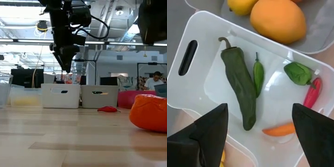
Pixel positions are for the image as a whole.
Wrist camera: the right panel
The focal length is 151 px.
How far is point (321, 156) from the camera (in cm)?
7.3
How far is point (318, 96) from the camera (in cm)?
20.6
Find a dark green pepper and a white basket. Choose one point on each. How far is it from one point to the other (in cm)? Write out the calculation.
Dark green pepper: at (239, 83), depth ~ 22.0 cm
White basket: at (184, 81), depth ~ 23.5 cm
Offset across the image ~ 8.7 cm
Depth offset = 23.5 - 22.0 = 1.5 cm
Straight-line distance = sqrt(offset across the image**2 + depth offset**2) = sqrt(8.7**2 + 1.5**2) = 8.8 cm
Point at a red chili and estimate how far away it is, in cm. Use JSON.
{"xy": [311, 92], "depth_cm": 20.9}
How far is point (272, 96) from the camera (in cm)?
23.6
